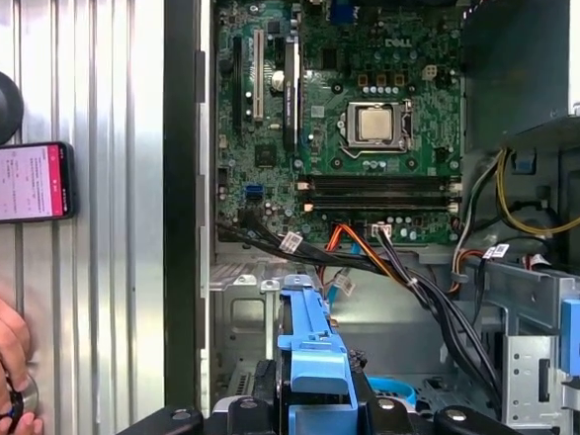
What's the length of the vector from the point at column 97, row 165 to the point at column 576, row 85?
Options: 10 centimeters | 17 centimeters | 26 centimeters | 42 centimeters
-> 42 centimeters
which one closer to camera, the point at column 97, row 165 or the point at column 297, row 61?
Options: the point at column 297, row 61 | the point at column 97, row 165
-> the point at column 297, row 61
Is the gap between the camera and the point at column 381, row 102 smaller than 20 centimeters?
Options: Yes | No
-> No
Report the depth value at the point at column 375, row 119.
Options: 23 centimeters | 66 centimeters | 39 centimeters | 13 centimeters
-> 39 centimeters
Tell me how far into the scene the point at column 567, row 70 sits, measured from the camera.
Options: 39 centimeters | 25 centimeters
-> 25 centimeters
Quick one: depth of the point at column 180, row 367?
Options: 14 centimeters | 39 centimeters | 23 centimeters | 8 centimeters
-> 23 centimeters
